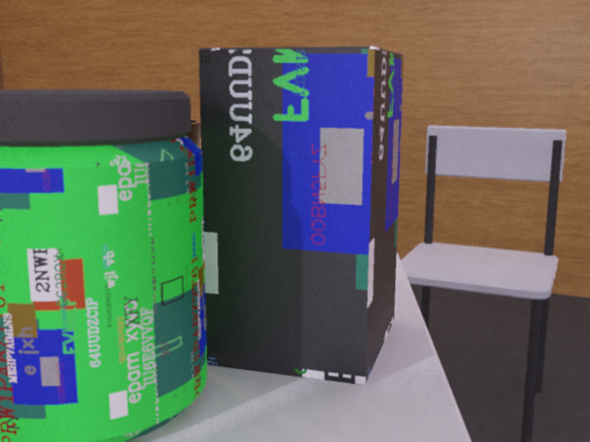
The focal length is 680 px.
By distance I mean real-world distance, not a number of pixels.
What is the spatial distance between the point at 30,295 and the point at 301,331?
10.4 centimetres

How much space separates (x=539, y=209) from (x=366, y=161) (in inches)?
125.43

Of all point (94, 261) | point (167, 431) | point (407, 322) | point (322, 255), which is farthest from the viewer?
point (407, 322)

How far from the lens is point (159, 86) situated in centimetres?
393.7

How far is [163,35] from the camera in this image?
12.682 feet

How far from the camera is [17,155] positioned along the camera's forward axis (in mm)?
189

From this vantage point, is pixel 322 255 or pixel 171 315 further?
pixel 322 255

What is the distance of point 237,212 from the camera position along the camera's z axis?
0.846 feet

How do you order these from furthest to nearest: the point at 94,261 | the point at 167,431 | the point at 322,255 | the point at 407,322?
the point at 407,322, the point at 322,255, the point at 167,431, the point at 94,261

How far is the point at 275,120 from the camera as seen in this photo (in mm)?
247

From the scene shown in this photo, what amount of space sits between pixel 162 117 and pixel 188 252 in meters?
0.044

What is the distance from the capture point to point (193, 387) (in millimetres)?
231

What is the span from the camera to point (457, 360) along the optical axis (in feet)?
8.128

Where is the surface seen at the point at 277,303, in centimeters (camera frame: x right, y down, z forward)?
(-0.7, 3.1, 26.1)

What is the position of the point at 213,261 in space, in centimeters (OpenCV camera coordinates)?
(-3.2, 1.6, 26.5)

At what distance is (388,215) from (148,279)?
4.65 inches

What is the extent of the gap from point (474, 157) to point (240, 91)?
202.5 centimetres

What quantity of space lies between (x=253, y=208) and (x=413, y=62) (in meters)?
3.224

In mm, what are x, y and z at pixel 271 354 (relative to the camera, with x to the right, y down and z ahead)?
(-9, 52, 266)

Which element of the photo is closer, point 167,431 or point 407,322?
point 167,431

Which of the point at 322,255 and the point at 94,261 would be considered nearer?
the point at 94,261

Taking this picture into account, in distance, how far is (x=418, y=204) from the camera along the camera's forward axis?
3450 mm

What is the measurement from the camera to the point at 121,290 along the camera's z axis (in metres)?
0.201
